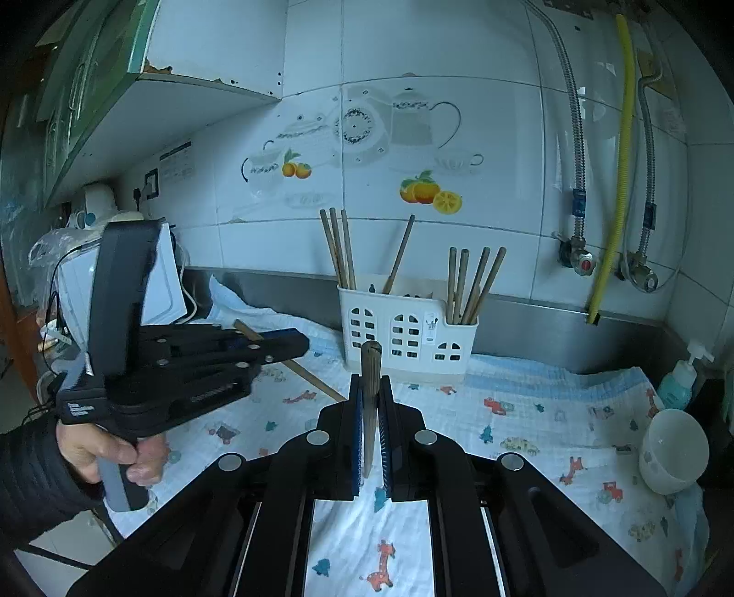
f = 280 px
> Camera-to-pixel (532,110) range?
28.8cm
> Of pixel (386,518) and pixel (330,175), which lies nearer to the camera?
pixel (386,518)
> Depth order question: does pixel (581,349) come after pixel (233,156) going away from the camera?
no
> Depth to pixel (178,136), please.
47.2cm
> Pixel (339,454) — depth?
7.4cm
